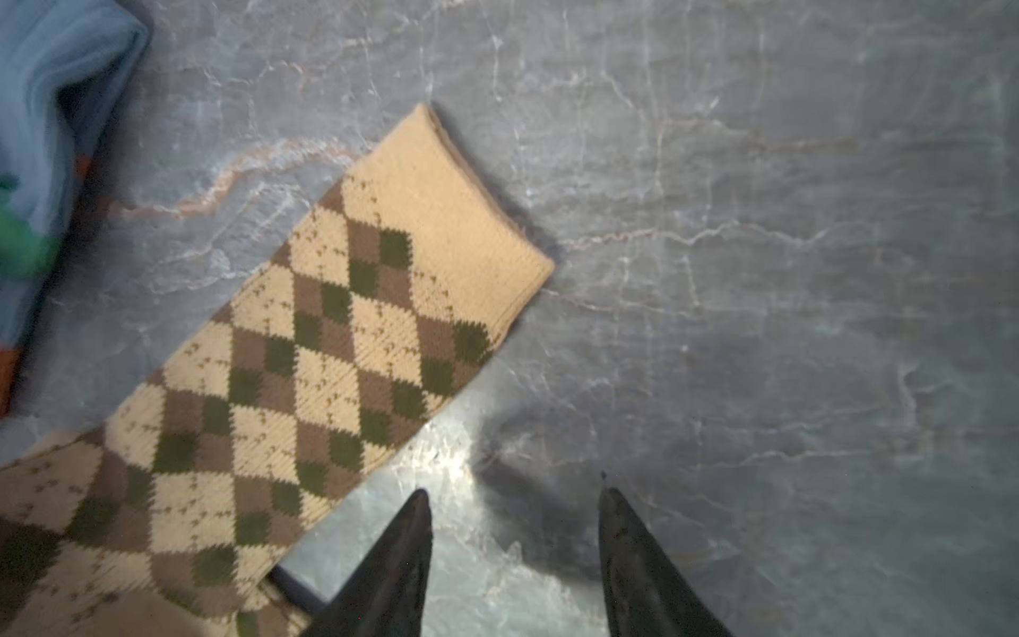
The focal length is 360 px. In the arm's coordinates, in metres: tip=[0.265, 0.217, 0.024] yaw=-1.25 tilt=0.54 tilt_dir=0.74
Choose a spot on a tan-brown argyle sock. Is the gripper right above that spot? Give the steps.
Tan-brown argyle sock: pixel (154, 516)
Where the gripper would land: (524, 490)
Offset right in the image ≈ -0.140 m
Offset up in the image ≈ -0.022 m
Image right, in the arm's axes = (cos(yaw), sin(yaw)) = (cos(-1.25), sin(-1.25)) = (0.315, -0.949)
Image up, in the arm's axes = (-sin(yaw), cos(yaw)) = (0.949, 0.315)
Move = offset right · image right + offset up · image up = -0.140 · (0.315, -0.949) + (-0.022) · (0.949, 0.315) = (-0.065, 0.126) m
Goal = tip + move = (0.265, 0.217) + (-0.065, 0.126) = (0.200, 0.343) m
Distance to move = √((-0.065)² + 0.126²) = 0.142 m
Lined up (within 0.02 m)? 0.142 ≥ 0.02, so no
